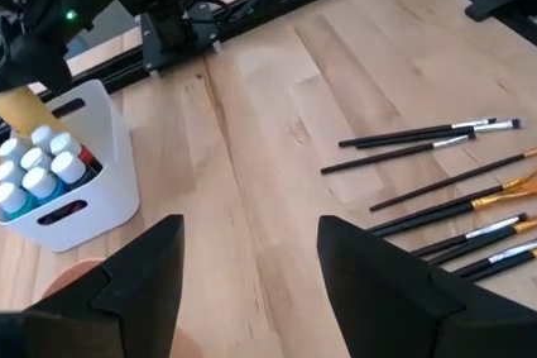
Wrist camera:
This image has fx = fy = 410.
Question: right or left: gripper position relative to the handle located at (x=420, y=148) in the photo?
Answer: left

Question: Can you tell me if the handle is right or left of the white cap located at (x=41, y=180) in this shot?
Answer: right

